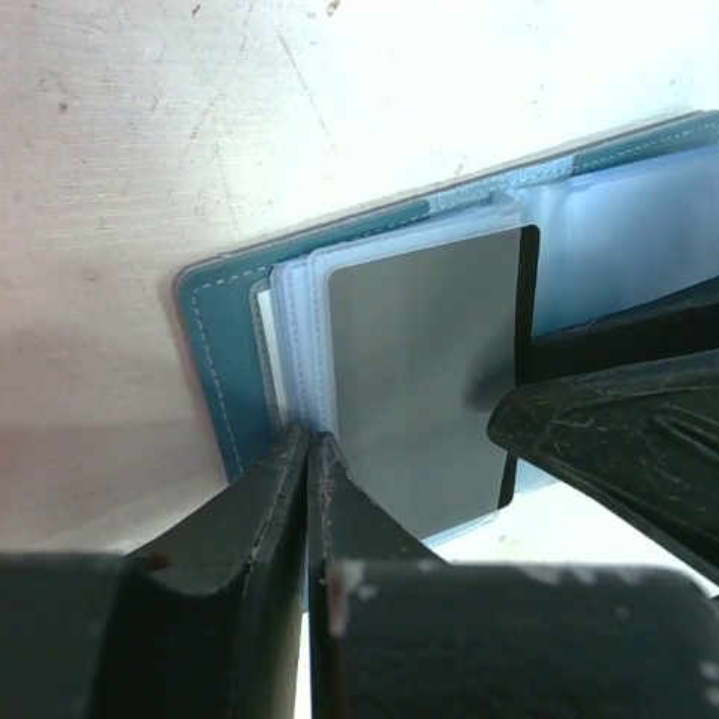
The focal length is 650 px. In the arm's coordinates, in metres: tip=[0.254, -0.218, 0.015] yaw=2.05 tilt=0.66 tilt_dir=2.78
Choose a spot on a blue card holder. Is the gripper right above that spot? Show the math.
Blue card holder: pixel (216, 283)
Spot straight below the gripper: (291, 424)
Offset right in the picture ~ -0.017 m
Offset up in the picture ~ 0.039 m
Picture right, in the arm's axes = (cos(yaw), sin(yaw)) = (cos(2.05), sin(2.05)) = (-0.461, 0.887)
Picture up, in the arm's axes = (-sin(yaw), cos(yaw)) = (-0.887, -0.461)
Move = offset right * picture right + offset up * picture up = -0.017 * (-0.461, 0.887) + 0.039 * (-0.887, -0.461) = (-0.027, -0.033) m
Target = tip + move = (0.254, -0.218) + (-0.027, -0.033) = (0.227, -0.251) m
Distance to move = sqrt((-0.027)**2 + (-0.033)**2) = 0.043 m
Lined up (within 0.02 m)? 0.043 >= 0.02, so no
